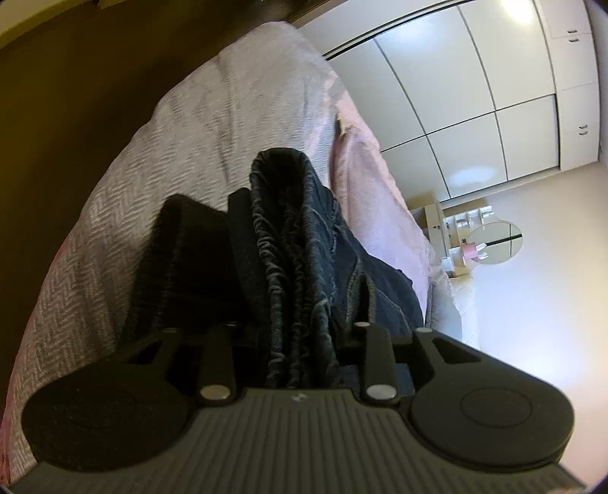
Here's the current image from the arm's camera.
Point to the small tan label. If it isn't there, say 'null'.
null
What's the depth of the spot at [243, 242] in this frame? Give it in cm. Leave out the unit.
13.2
